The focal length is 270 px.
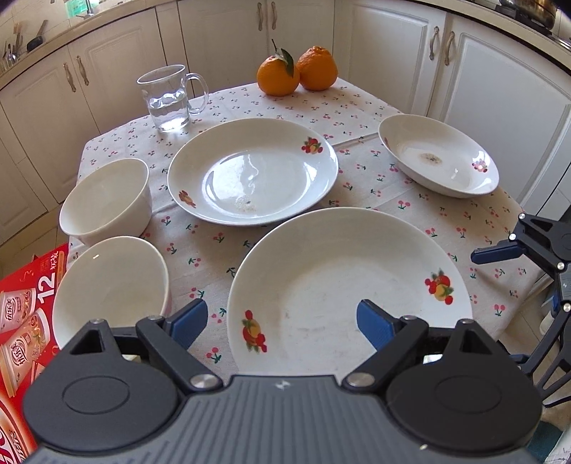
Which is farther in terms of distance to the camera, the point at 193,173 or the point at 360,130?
the point at 360,130

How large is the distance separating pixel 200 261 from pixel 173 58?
1028 mm

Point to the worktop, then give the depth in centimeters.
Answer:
(410,213), 26.0 centimeters

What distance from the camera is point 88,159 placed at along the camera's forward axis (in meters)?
0.351

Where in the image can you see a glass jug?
[169, 97]

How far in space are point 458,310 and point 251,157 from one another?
10.94 inches

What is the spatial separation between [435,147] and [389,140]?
8.4 centimetres

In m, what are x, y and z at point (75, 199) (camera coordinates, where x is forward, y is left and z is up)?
(0.221, 0.223, 0.044)

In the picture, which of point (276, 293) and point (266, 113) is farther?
point (266, 113)

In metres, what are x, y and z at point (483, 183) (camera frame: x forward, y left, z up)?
(0.266, -0.260, 0.072)

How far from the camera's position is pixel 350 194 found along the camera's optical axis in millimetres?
278

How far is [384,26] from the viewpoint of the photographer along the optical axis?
775 millimetres

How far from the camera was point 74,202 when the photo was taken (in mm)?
218

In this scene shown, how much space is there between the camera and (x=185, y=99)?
0.355 metres

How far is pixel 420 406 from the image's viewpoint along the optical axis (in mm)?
44

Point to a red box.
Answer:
[25, 321]

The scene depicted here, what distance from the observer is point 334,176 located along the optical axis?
0.812ft

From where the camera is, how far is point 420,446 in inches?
1.31

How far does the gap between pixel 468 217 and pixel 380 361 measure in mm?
272

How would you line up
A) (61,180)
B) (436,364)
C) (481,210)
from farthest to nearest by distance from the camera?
(61,180), (481,210), (436,364)
